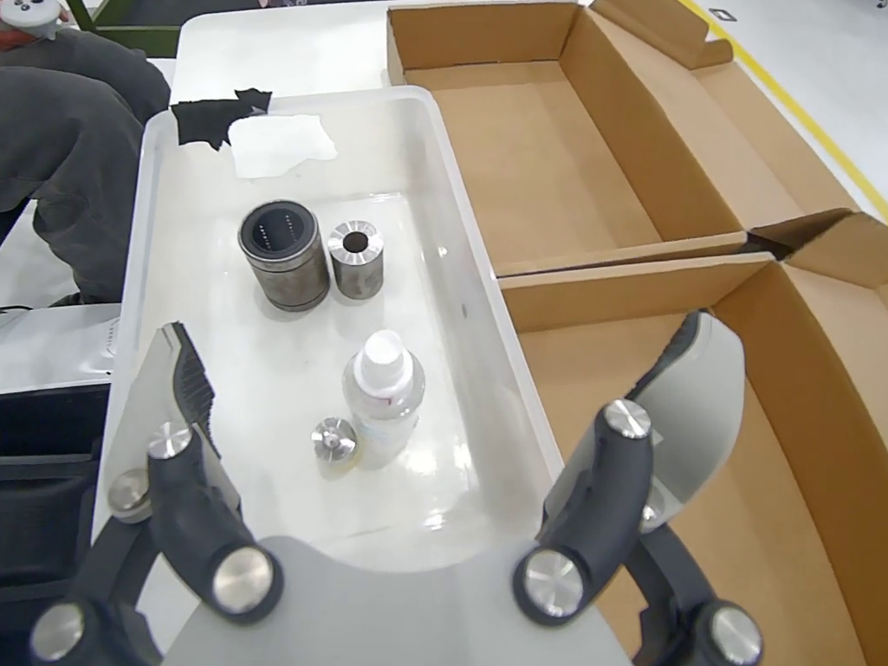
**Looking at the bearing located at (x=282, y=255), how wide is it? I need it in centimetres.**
4.9

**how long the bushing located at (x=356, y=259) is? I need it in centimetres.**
6.0

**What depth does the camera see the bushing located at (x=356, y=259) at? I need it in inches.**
11.2

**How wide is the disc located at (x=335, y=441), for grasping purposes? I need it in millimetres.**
23

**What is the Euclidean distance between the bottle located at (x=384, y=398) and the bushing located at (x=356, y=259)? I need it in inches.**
5.0

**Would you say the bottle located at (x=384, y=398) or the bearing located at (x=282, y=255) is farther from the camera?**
bearing

